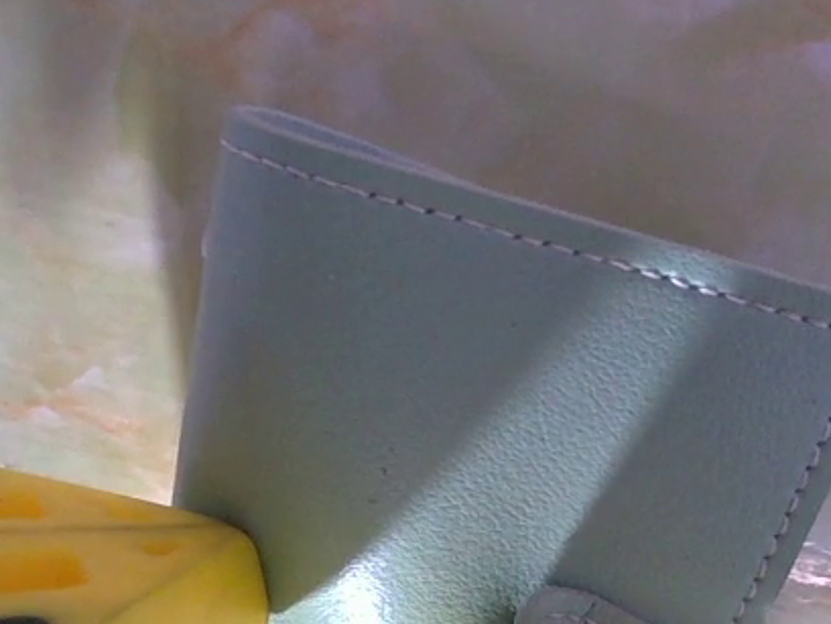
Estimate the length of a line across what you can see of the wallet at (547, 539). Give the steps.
Actual size: about 7.5 cm
Opposite edges: (183, 430), (767, 606)
Apparent size = sqrt((767 - 183)^2 + (606 - 430)^2) = 610 px
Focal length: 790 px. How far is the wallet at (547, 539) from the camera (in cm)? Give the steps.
Depth = focal length * actual size / apparent size = 790 * 7.5 / 610 = 9.7 cm
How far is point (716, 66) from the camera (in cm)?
8.7
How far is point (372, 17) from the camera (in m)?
0.091
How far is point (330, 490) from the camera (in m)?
0.097
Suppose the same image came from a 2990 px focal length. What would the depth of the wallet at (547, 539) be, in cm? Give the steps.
Depth = focal length * actual size / apparent size = 2990 * 7.5 / 610 = 36.8 cm
